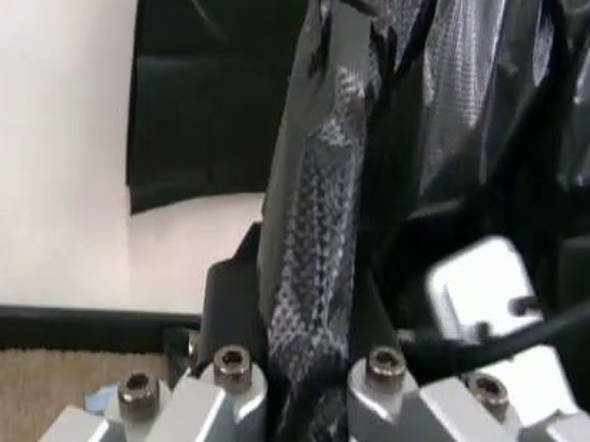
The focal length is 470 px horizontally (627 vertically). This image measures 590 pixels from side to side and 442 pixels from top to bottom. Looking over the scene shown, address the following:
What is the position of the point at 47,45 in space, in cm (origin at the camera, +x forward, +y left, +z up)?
(37.1, 20.6, 11.1)

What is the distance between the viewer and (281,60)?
413 mm

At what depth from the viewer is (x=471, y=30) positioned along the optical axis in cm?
14.3

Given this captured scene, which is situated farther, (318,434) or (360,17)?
(360,17)

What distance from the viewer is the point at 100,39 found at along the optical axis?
0.383m

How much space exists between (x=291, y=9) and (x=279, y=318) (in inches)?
13.13

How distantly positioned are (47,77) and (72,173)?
0.075m

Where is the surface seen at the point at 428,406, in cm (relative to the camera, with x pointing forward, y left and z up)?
(7.9, -2.2, -2.3)

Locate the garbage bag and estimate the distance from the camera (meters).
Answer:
(473,92), 0.147 meters

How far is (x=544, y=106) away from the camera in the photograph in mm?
163

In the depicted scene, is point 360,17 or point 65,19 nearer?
point 360,17

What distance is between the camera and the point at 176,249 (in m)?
0.516

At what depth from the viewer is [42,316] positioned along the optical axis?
49.4 centimetres

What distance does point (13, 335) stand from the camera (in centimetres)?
49.4

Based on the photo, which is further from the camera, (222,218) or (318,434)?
(222,218)

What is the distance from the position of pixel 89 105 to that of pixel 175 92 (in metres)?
0.087

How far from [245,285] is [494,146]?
0.093 m

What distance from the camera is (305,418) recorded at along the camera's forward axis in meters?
0.093
